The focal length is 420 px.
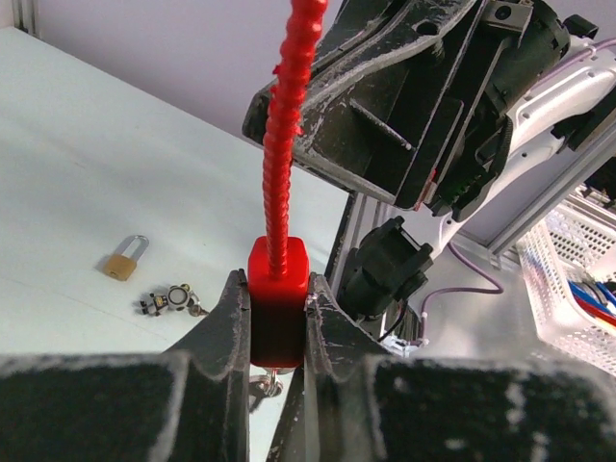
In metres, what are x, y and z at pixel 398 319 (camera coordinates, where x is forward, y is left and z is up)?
(0.599, -0.129, -0.126)

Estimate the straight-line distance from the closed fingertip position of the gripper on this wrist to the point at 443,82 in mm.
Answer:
102

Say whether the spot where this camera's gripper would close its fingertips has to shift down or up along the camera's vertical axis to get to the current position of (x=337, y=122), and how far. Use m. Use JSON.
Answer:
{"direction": "up", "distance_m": 0.055}

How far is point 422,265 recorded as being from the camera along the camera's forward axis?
1.578 ft

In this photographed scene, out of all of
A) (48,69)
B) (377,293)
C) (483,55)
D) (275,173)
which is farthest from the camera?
(48,69)

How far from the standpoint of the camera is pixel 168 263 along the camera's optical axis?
0.52 metres

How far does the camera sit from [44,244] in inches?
18.46

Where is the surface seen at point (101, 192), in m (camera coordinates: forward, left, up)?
(0.556, 0.285, 0.052)

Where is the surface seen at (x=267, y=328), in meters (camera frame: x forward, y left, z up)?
(0.093, 0.009, -0.022)

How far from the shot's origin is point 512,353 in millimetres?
659

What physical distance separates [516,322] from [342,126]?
2.282 ft

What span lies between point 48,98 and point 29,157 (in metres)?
0.15

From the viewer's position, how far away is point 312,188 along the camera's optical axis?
0.75 metres

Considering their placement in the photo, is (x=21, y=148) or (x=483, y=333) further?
(x=483, y=333)

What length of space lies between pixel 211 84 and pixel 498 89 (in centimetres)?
63.8

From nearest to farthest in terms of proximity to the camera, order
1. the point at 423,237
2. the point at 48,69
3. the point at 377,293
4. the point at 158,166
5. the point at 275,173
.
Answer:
the point at 275,173 → the point at 423,237 → the point at 377,293 → the point at 158,166 → the point at 48,69

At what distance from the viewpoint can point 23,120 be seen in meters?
0.59

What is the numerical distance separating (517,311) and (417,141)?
67.7 cm

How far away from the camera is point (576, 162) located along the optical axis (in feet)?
2.30

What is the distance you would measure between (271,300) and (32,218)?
0.50 m

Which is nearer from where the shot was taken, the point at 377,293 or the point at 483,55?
the point at 483,55

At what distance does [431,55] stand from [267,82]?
628 millimetres

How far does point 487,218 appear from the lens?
0.81 meters

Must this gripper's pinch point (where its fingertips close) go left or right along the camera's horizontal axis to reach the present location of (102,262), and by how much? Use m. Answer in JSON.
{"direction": "left", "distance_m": 0.239}

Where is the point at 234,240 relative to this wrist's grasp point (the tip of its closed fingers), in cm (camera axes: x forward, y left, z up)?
(44.6, 9.8, 0.6)

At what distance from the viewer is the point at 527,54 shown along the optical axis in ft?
0.77
